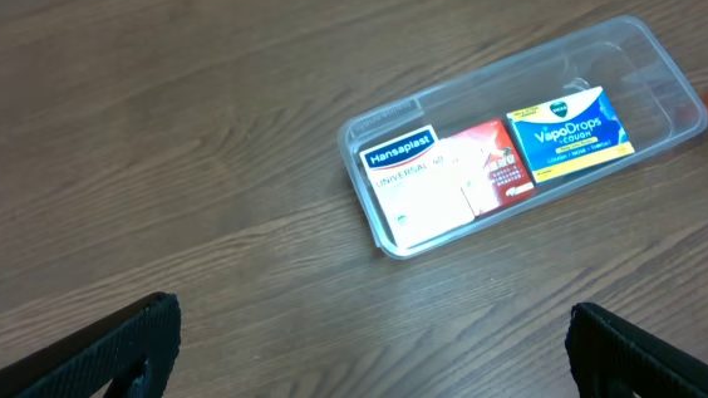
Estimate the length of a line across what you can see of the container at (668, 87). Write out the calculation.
Actual span: about 32.0 cm
Opposite edges: (358, 198), (677, 66)
Span in pixels = sqrt((677 - 358)^2 + (198 - 66)^2) = 345 px
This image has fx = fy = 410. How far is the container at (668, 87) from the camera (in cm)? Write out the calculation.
Depth = focal length * actual span / span in pixels = 410 * 32.0 / 345 = 38.0 cm
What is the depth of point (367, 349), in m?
0.40
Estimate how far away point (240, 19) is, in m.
0.52
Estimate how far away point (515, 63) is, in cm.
38.9
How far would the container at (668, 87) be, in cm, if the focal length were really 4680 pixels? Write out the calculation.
Depth = focal length * actual span / span in pixels = 4680 * 32.0 / 345 = 434.1 cm
